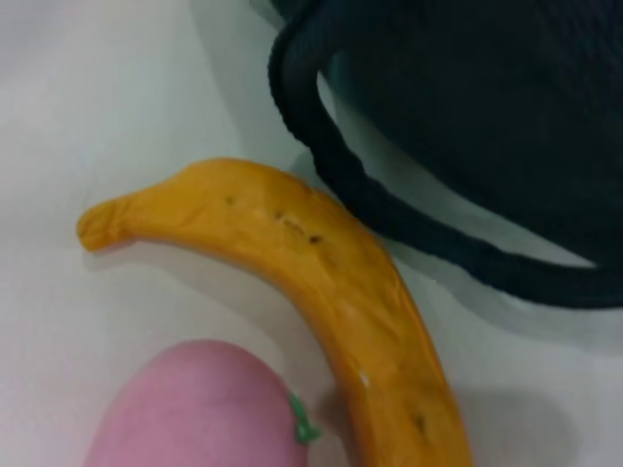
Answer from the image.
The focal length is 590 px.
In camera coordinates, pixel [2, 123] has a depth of 18.8cm.
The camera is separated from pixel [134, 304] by 18.6cm.
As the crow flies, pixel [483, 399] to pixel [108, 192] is 14.7cm.
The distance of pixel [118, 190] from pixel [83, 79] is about 4.1cm.
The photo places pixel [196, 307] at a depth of 19.1cm.
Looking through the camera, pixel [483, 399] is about 21.0cm away.
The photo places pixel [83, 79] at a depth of 20.0cm.
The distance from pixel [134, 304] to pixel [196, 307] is 1.9cm.
